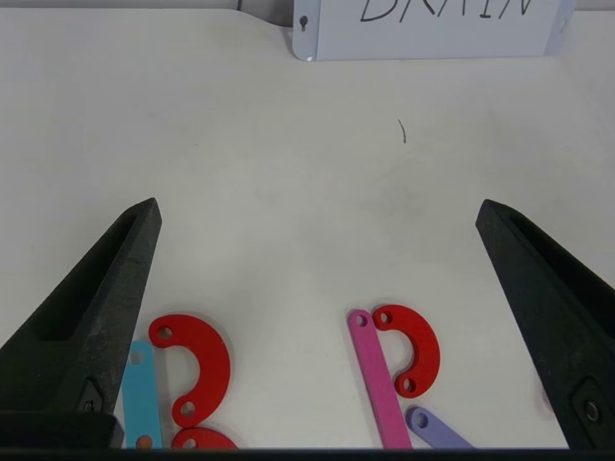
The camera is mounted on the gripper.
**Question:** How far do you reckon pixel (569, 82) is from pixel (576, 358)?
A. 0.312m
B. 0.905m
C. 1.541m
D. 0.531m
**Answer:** D. 0.531m

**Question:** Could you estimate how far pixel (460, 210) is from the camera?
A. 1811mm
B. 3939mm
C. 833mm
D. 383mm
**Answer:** D. 383mm

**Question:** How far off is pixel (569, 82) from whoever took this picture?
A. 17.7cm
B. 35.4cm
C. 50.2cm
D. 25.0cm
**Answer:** C. 50.2cm

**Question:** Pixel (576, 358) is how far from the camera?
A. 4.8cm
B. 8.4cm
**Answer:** B. 8.4cm

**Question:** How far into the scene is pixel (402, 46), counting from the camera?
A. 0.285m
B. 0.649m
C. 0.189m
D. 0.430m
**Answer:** D. 0.430m

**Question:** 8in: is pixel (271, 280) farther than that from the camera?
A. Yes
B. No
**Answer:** A. Yes

